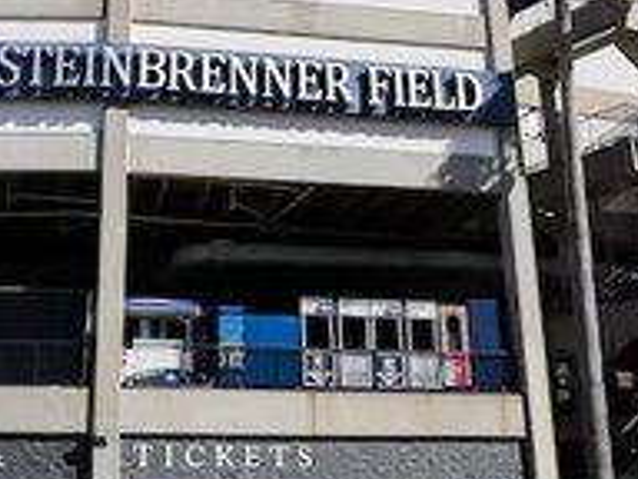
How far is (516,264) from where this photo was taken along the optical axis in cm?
2466

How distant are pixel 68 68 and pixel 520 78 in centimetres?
1328

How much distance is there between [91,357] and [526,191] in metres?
11.3

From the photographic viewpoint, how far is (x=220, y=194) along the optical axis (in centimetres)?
2861

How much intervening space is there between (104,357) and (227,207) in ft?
24.7

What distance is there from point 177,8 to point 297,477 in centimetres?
1172

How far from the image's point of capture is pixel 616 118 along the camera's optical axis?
3088cm

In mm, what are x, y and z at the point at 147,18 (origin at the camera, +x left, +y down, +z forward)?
(4176, -5513, 25290)

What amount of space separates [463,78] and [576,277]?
10.6 m

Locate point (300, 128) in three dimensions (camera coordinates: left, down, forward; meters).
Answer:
(0.39, -2.79, 25.20)

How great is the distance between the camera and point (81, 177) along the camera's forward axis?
2563 centimetres

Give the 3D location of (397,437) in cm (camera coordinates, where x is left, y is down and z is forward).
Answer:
(-188, 455, 2375)

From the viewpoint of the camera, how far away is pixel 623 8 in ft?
83.6

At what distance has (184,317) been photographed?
25352 millimetres

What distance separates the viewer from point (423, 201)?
2781 cm

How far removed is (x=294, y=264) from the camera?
2976cm

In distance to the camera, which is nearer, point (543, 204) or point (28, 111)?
point (28, 111)

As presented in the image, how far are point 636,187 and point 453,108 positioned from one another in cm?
663

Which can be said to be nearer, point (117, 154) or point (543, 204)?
point (117, 154)

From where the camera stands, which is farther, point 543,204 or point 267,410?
point 543,204

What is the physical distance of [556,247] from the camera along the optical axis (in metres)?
32.6
